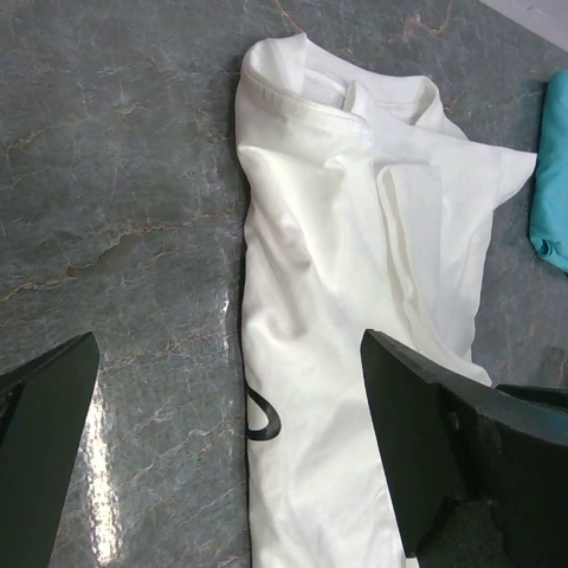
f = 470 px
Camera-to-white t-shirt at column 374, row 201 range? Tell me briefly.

Maybe 320 mm.

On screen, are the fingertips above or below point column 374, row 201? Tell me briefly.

The fingertips appear below point column 374, row 201 in the 2D image.

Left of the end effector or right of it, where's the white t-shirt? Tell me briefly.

Right, that's it.

